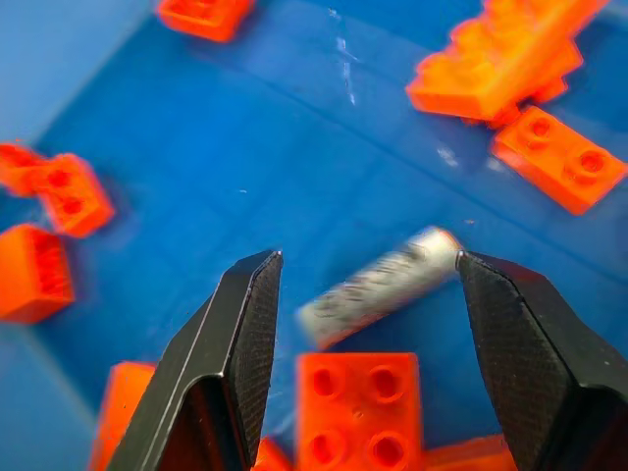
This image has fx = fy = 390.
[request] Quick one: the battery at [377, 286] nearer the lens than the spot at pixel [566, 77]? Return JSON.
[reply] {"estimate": true}
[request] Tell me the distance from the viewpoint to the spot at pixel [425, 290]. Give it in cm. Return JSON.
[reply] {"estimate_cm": 11.7}
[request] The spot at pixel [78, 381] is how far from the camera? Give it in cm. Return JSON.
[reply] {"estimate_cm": 13.5}
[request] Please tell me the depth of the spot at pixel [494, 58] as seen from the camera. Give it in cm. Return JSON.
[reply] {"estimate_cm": 12.1}
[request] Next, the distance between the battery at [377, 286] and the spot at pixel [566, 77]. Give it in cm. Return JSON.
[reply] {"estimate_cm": 10.4}
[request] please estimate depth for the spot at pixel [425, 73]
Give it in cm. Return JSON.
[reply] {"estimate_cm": 13.5}
